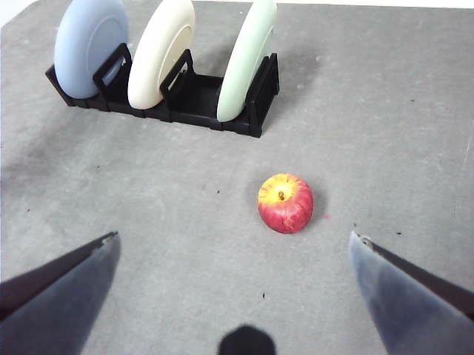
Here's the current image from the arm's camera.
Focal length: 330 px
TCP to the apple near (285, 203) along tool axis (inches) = 9.6
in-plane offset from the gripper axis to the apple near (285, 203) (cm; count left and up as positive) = [-5.1, -10.2]
